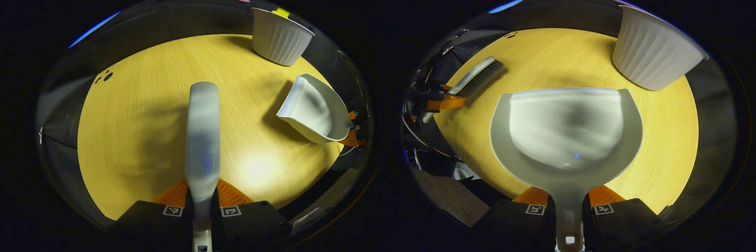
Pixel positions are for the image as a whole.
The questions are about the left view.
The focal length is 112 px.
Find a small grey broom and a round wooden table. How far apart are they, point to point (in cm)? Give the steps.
Small grey broom: pixel (202, 140), depth ≈ 9.7 cm
Round wooden table: pixel (134, 122), depth ≈ 18.9 cm
Offset across the image ≈ 13.1 cm
Depth offset = 18.9 - 9.7 = 9.2 cm
Total distance = √(offset across the image² + depth offset²) = √(13.1² + 9.2²) = 16.0 cm
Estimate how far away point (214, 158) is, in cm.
9.2
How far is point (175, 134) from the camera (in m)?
0.176
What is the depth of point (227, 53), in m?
0.232
